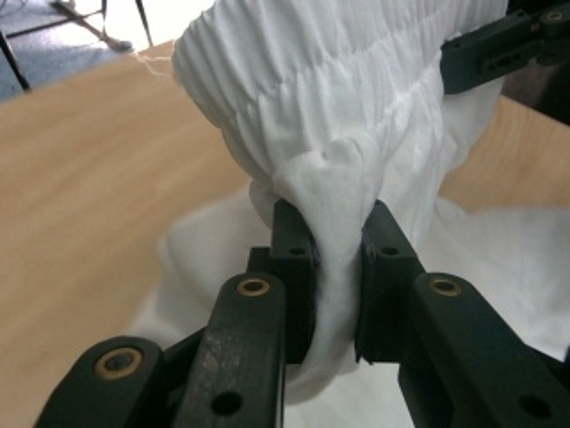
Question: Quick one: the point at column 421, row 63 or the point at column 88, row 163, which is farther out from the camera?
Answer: point at column 88, row 163

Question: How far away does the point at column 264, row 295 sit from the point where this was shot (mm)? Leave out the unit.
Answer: 71

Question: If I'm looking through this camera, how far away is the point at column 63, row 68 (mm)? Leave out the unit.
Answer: 1443

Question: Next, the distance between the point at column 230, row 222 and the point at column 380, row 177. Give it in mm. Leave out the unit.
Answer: 216

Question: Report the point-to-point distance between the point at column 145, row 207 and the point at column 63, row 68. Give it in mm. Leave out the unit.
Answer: 1446

